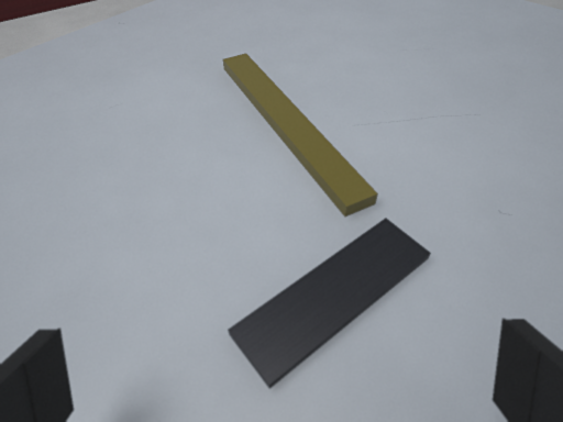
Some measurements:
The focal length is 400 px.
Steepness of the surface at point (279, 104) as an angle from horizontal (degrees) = 0
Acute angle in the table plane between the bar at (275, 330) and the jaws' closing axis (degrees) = 37
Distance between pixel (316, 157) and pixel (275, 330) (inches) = 3
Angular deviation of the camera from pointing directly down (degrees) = 41
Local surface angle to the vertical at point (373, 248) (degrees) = 90
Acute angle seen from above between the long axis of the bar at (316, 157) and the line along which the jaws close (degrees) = 64
